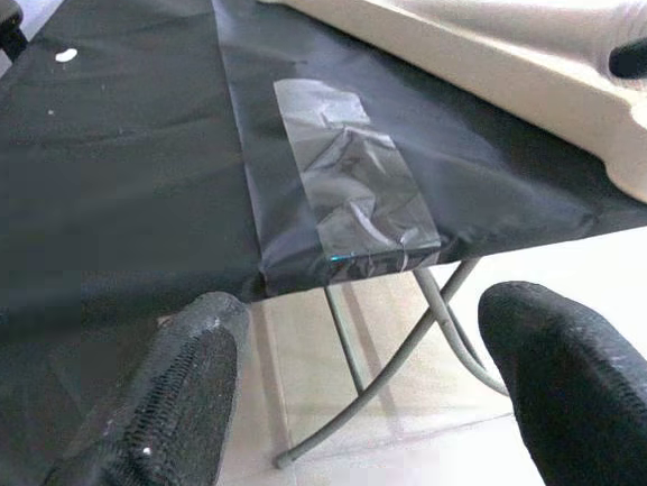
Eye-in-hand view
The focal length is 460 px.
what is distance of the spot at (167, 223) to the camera 22.7 cm
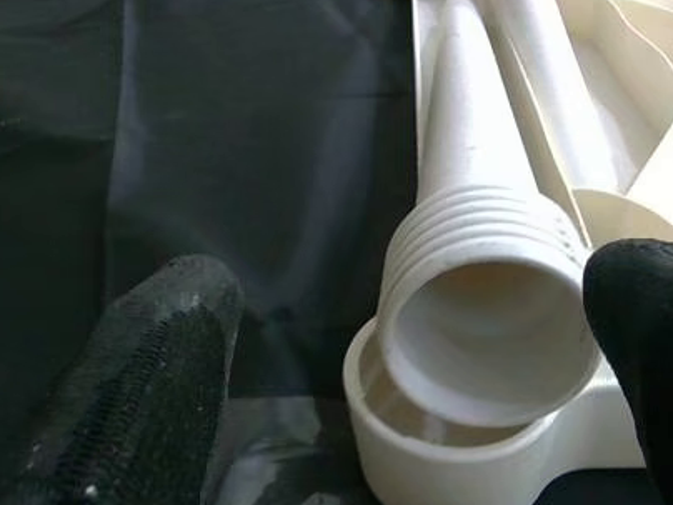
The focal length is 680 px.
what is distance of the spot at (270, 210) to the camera 31.1 cm
